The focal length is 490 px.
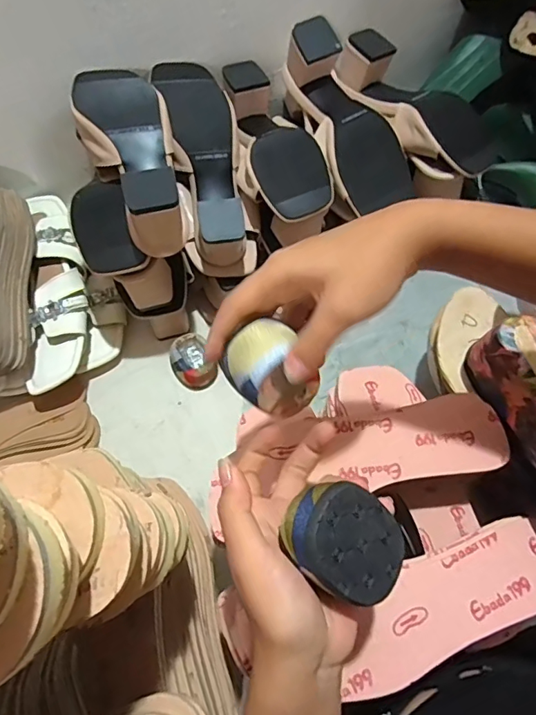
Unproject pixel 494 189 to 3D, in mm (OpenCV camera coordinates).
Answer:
(311, -231, 674)

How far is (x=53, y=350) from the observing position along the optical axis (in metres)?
0.57

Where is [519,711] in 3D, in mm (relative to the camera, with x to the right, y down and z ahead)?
(155, 218, 302)

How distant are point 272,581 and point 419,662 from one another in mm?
165

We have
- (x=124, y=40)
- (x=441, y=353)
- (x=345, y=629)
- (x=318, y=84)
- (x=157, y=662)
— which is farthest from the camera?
(x=318, y=84)

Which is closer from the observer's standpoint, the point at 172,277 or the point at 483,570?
the point at 483,570

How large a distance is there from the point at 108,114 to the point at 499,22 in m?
0.50

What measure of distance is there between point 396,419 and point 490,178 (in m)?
0.45

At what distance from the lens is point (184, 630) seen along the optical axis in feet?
1.22

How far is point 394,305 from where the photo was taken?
0.64 m

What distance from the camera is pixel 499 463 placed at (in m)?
0.38

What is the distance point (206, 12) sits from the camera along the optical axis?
21.33 inches

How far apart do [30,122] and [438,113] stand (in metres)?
0.47

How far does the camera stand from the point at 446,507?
1.412 feet

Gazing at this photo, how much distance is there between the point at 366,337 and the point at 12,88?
0.50 metres

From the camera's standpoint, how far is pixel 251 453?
0.31 m

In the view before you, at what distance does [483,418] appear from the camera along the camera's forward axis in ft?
1.31

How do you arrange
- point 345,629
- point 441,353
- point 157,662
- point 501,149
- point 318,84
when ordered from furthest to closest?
point 501,149, point 318,84, point 441,353, point 157,662, point 345,629

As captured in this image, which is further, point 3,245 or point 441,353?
point 3,245

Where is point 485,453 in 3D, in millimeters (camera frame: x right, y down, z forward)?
(171, 75, 383)

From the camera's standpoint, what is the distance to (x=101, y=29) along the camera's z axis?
1.727 ft

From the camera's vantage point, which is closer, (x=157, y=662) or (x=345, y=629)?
(x=345, y=629)

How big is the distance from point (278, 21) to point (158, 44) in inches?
5.60
